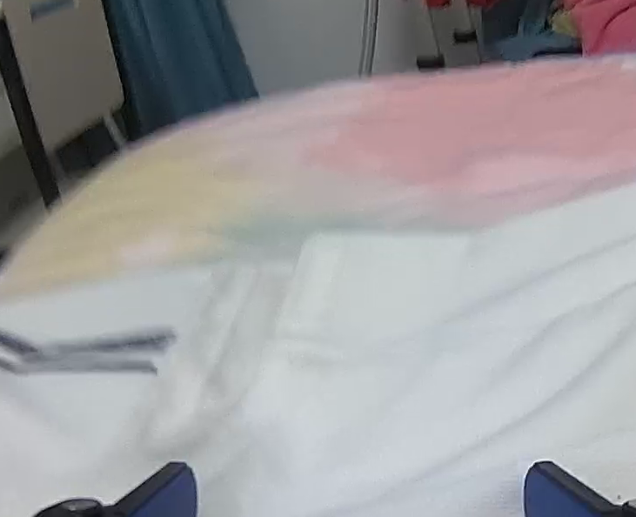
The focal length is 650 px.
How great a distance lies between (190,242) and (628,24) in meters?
1.023

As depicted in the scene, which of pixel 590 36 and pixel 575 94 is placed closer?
pixel 575 94

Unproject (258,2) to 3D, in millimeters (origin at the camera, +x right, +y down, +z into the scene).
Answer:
(-181, -756, 1805)

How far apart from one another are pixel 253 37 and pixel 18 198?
909mm

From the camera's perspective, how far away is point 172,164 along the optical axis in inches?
24.86

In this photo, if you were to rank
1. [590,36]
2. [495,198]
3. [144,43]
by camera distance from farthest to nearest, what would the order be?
[144,43] → [590,36] → [495,198]

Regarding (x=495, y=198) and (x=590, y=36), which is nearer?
(x=495, y=198)

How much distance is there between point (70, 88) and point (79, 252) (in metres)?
0.997

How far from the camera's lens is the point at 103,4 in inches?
57.02

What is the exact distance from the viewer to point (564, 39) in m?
1.235

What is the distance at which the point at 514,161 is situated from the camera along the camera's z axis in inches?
17.44

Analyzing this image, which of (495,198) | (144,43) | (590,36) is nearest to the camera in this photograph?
(495,198)

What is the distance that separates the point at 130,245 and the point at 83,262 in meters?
0.046

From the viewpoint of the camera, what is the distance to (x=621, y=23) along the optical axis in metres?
1.113

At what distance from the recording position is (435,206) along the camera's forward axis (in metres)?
0.427

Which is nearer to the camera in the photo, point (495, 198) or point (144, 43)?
point (495, 198)

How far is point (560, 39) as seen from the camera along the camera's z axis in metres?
1.239

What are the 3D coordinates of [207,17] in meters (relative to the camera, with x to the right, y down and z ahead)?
(-0.322, -0.695, 1.765)

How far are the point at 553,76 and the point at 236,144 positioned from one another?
0.302 m

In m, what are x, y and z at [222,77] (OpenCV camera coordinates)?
(-0.284, -0.535, 1.854)

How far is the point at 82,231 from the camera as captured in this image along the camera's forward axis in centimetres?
59.0

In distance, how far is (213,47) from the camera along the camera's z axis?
1809mm

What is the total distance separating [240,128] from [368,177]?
20.3 cm
